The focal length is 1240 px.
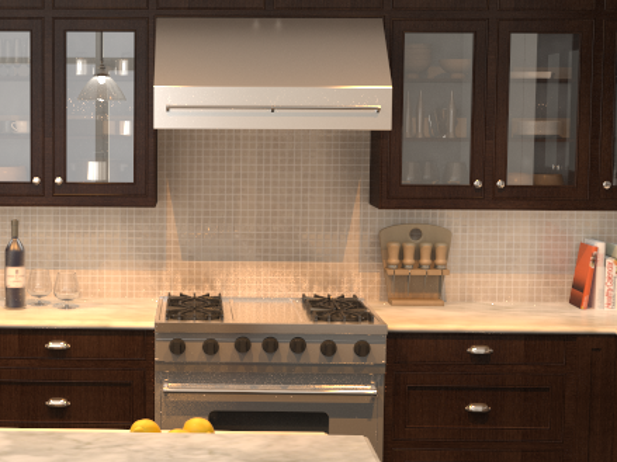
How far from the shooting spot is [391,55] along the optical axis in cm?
518

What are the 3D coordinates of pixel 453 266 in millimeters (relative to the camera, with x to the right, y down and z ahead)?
(630, 154, 5596)

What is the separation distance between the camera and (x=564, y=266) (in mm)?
5639

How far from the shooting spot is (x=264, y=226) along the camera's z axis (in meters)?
5.50

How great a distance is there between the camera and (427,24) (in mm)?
5182

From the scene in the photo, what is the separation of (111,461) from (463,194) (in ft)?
10.5

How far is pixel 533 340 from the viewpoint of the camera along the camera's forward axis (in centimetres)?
504

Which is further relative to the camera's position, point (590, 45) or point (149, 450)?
point (590, 45)

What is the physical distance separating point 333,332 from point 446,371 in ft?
1.61

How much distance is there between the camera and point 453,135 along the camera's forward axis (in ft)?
17.2

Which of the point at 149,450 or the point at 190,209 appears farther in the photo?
the point at 190,209

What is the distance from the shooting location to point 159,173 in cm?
544

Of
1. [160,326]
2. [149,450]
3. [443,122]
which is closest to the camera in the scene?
[149,450]

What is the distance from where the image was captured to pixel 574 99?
5.28 metres

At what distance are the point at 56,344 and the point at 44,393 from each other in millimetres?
216

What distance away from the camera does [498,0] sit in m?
5.20

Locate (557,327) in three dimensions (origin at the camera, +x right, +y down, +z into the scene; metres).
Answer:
(0.96, 0.38, 5.02)

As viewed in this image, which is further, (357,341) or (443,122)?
(443,122)

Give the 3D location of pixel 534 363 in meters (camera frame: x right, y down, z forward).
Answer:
(0.88, 0.52, 5.05)

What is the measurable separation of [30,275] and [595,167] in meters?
2.40

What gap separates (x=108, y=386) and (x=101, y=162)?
938mm

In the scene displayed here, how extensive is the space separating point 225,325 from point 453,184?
1154 mm

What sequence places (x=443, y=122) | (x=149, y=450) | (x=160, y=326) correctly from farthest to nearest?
1. (x=443, y=122)
2. (x=160, y=326)
3. (x=149, y=450)
